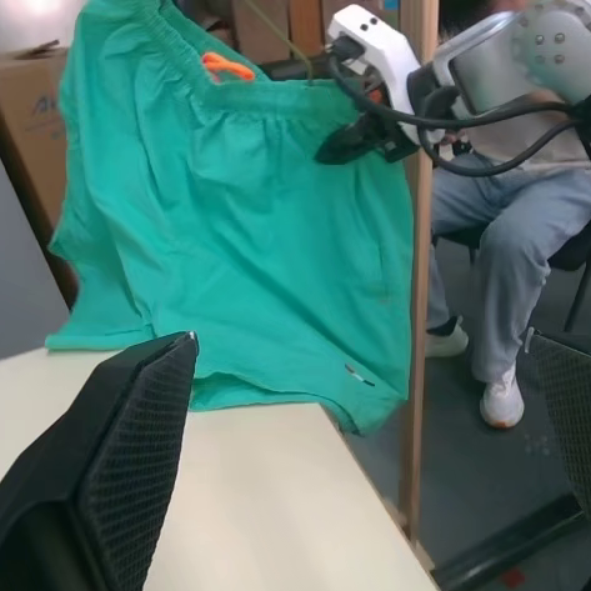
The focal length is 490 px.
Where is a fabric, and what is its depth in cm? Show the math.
Position in the image: (206, 225)
Endpoints: (64, 205), (412, 224)
Size in pixels = √((412 - 64)² + (224 - 205)²) = 349 px
Actual size ≈ 32.2 cm
Distance from the camera = focal length × actual size / size in pixels = 490 × 32.2 / 349 = 45.2 cm
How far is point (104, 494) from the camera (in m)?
0.06
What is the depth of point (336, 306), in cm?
44.2
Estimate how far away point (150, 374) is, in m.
0.08
